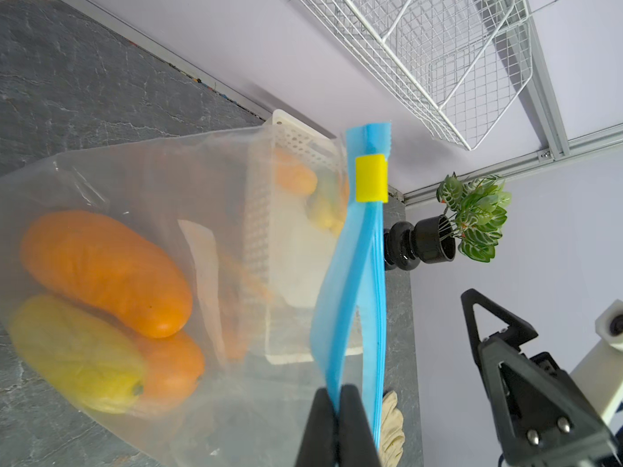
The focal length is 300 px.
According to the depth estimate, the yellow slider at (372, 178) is 9.7 cm from the camera.
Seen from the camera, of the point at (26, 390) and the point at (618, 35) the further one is the point at (618, 35).
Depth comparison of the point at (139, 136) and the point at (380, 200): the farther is the point at (139, 136).
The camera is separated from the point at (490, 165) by 76.3 cm.
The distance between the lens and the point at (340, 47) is 45.2 cm.
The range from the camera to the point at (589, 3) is 37.2 cm.
